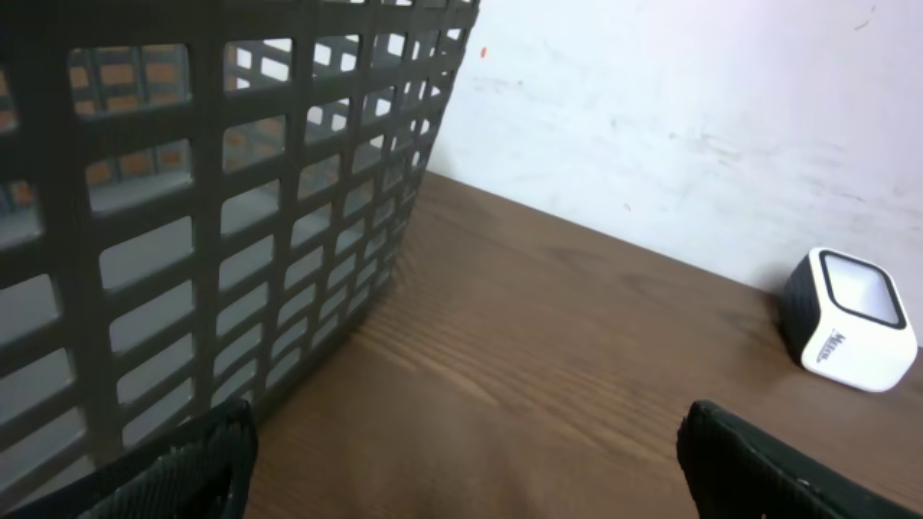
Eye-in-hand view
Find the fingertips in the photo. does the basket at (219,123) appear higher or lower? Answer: Higher.
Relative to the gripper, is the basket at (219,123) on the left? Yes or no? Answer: Yes.
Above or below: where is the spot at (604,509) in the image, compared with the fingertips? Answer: Below.
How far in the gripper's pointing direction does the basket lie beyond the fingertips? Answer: Approximately 0.055 m.
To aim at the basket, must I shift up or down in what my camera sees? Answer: Up.
